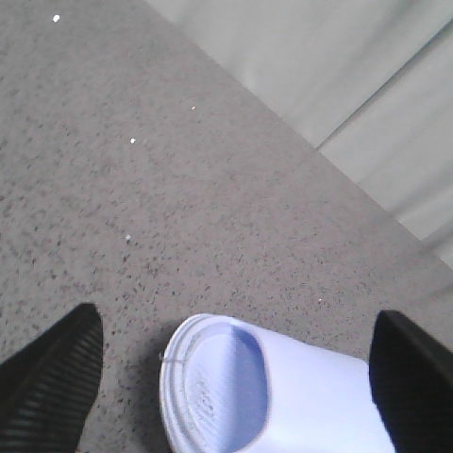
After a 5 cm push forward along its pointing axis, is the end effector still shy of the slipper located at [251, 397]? yes
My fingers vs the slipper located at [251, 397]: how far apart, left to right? I'd say 0.6 cm right.
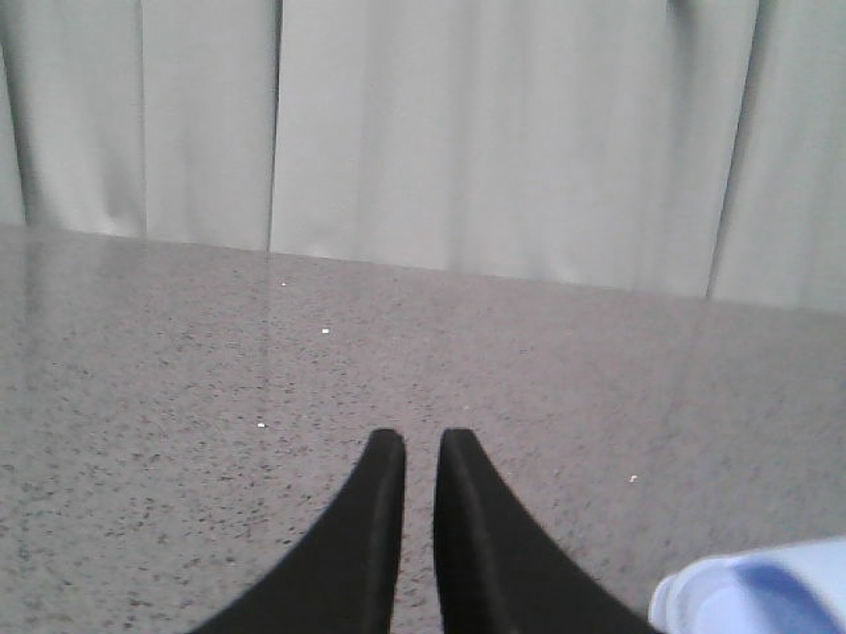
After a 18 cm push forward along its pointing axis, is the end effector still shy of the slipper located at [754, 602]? no
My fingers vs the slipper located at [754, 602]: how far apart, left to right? I'd say 11.6 cm right.
